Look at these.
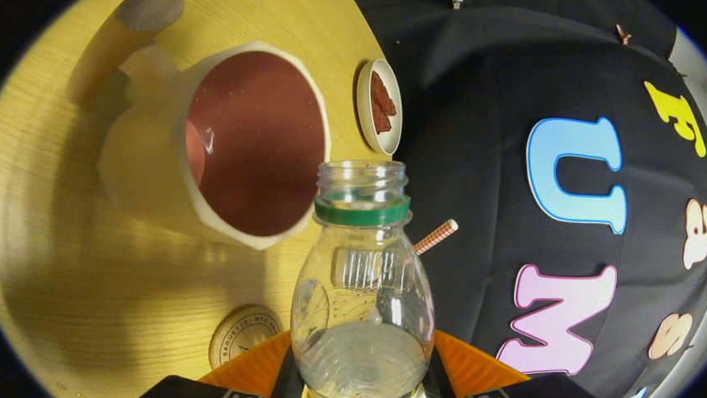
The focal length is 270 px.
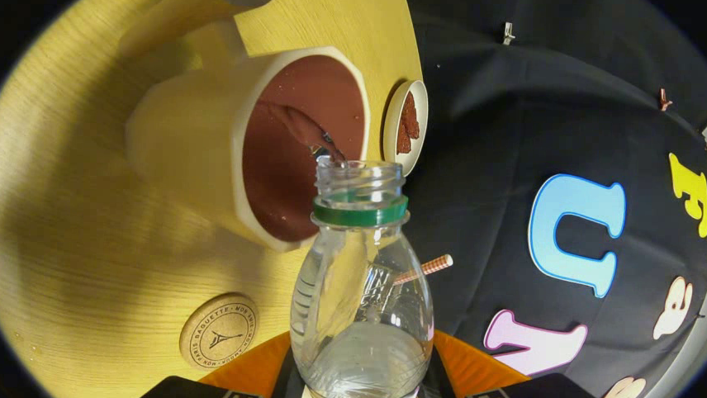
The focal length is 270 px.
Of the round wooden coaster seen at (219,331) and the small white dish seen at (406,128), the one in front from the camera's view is the round wooden coaster.
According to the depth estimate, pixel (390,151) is 17.4 inches from the camera.
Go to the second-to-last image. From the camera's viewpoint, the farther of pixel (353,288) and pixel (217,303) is pixel (217,303).
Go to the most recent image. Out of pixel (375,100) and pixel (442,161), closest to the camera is pixel (375,100).
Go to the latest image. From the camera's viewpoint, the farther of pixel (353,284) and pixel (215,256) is pixel (215,256).
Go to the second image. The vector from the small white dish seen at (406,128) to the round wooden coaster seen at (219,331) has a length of 18.2 inches.
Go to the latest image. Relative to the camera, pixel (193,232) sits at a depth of 7.0 inches.
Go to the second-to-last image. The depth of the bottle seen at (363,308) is 3.3 inches.
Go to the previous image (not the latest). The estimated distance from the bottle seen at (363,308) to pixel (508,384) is 2.6 inches.
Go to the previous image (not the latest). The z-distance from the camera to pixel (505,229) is 21.1 inches.
